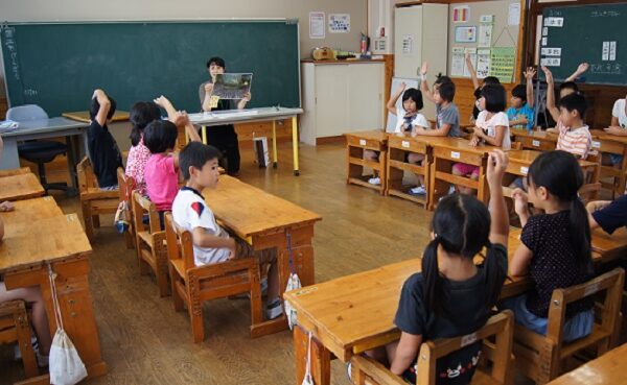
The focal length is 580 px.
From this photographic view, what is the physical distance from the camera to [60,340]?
2371 millimetres

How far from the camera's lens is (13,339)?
94.6 inches

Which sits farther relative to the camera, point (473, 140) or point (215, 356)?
point (473, 140)

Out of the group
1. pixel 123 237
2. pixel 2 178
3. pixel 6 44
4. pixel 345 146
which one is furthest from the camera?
pixel 345 146

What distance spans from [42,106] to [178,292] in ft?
15.1

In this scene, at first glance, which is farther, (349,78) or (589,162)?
(349,78)

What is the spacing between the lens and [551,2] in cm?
687

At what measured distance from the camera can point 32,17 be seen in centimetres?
663

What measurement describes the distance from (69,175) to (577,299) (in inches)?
236

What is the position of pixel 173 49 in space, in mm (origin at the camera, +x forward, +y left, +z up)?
(7457, 1802, 1849)

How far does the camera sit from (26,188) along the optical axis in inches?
137

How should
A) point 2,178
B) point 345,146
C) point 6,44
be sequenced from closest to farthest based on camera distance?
point 2,178 < point 6,44 < point 345,146

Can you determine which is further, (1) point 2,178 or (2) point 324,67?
(2) point 324,67

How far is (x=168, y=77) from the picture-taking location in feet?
24.6

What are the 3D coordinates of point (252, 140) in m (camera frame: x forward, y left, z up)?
(8.14, 0.86, 0.74)

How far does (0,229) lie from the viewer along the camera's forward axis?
2.44 metres

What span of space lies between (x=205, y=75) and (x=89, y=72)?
1.49 meters

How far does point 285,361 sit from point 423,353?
1291 millimetres

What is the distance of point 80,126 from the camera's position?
5707 mm

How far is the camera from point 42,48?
661 centimetres

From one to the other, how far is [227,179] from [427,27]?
5.32 m

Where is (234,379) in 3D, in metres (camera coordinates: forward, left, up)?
(2.57, 0.35, -0.83)

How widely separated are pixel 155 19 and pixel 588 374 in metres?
6.98
